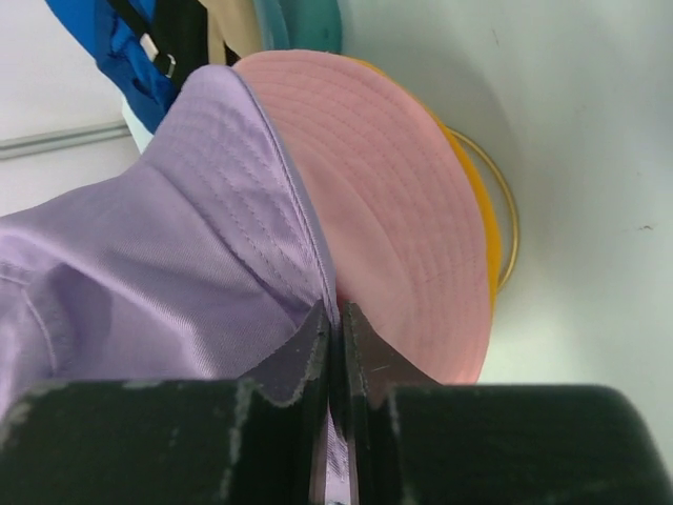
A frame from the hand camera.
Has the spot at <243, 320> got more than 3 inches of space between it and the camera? yes
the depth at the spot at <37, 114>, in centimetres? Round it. approx. 77 centimetres
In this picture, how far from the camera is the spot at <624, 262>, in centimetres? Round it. approx. 22 centimetres
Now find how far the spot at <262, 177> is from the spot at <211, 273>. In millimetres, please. approx. 40 millimetres
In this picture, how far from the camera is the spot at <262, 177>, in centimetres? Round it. approx. 15 centimetres
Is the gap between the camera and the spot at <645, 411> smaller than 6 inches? no
